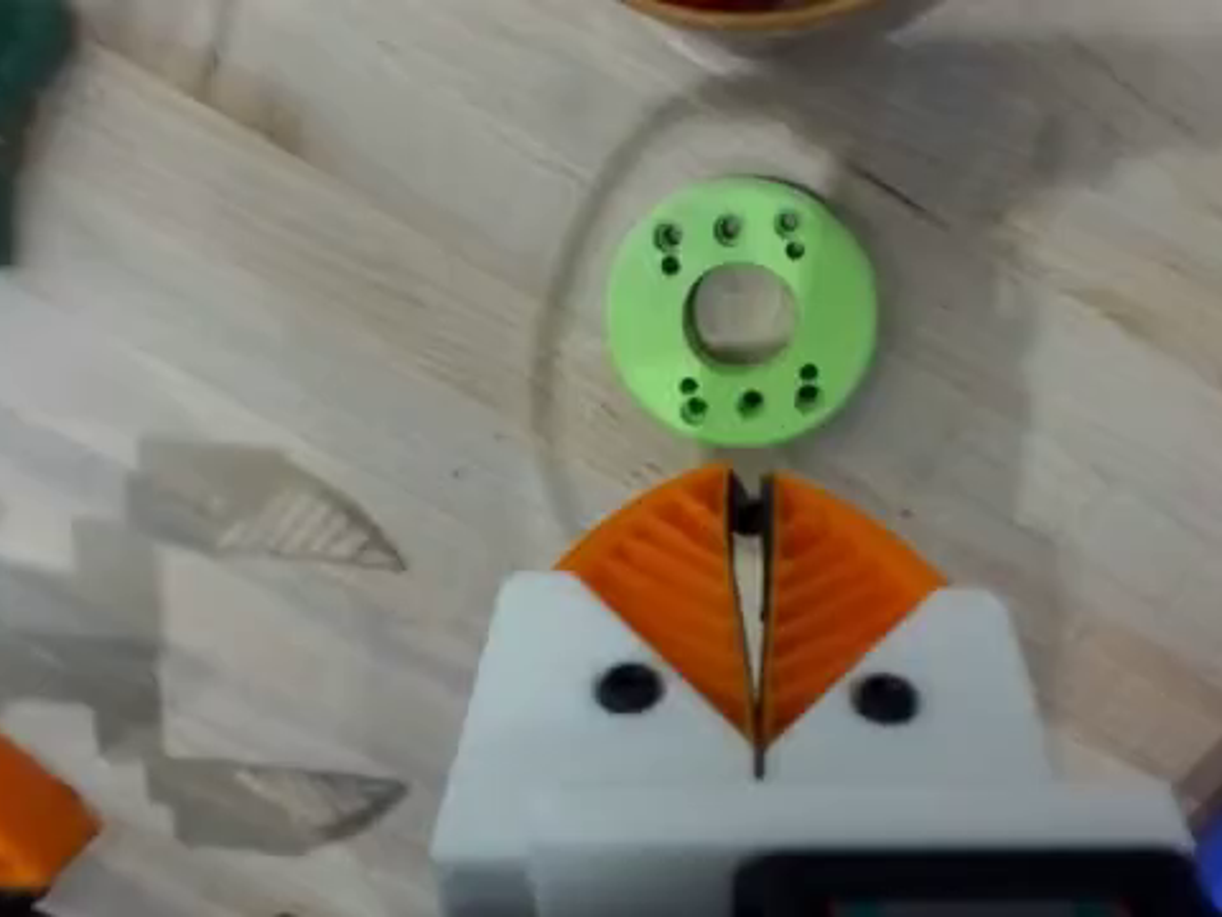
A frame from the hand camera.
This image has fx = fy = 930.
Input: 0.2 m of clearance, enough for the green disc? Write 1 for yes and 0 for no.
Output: 1
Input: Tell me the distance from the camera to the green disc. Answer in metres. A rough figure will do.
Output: Close to 0.30 m.
